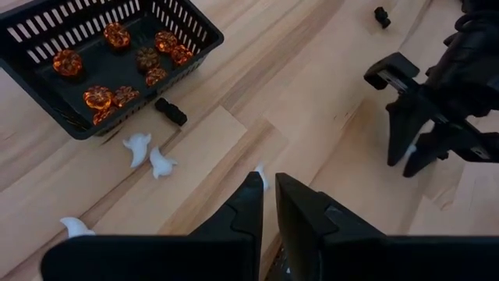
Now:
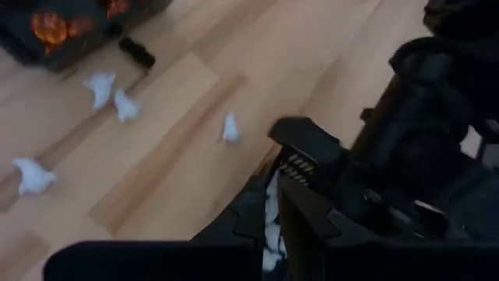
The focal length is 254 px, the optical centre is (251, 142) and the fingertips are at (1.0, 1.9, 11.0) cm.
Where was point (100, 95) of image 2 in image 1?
[137, 154]
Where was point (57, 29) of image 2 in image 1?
[103, 98]
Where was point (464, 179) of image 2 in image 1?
out of view
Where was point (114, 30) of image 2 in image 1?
[151, 96]
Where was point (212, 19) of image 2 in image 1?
[242, 72]
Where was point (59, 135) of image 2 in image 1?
[101, 193]
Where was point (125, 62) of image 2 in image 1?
[160, 121]
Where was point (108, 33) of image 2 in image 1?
[146, 99]
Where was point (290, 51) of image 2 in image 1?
[315, 97]
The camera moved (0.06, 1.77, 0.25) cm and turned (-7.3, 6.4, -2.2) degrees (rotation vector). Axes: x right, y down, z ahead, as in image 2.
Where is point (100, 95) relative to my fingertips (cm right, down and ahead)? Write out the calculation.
Same point in image 1: (137, 154)
Lens distortion: small
With the camera's turn undone = (137, 154) rotated by (7.3, -6.4, 2.2) degrees = (101, 116)
Parallax in y = 116 − 95 = 21 px
Pixels from centre = 116 − 142 = -26 px
Depth = (focal length × move down − pixels from centre × move ahead) / parallax = (254 × 1.77 − (-26) × 0.25) / 21 = (449.58 − (-6.5)) / 21 = 456.08 / 21 = 21.7 cm
Right of the camera ≈ -13.1 cm
Down from the camera ≈ -4.1 cm
Offset = (right, down, depth) − fingertips = (-13.1, -4.1, 21.7) − (1.0, 1.9, 11.0) = (-14.1, -6.0, 10.7) cm
Between the fingers? no
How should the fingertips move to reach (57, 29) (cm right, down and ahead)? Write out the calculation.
Same point in image 1: (103, 98)
Lens distortion: small
With the camera's turn undone = (103, 98) rotated by (7.3, -6.4, 2.2) degrees = (59, 52)
Parallax in y = 52 − 29 = 23 px
Pixels from centre = 52 − 142 = -90 px
Depth = (focal length × move down − pixels from centre × move ahead) / parallax = (254 × 1.77 − (-90) × 0.25) / 23 = (449.58 − (-22.5)) / 23 = 472.08 / 23 = 20.5 cm
Right of the camera ≈ -15.9 cm
Down from the camera ≈ -9.3 cm
Offset = (right, down, depth) − fingertips = (-15.9, -9.3, 20.5) − (1.0, 1.9, 11.0) = (-16.9, -11.2, 9.5) cm
Between the fingers? no
